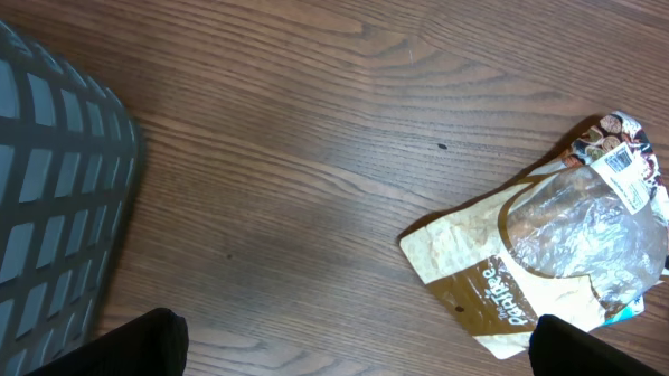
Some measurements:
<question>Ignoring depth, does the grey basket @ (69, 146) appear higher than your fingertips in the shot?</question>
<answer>Yes.</answer>
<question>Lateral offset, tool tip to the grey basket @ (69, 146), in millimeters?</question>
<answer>About 145 millimeters to the left.</answer>
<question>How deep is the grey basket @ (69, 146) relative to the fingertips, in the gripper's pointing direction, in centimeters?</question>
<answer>Approximately 11 centimeters.</answer>
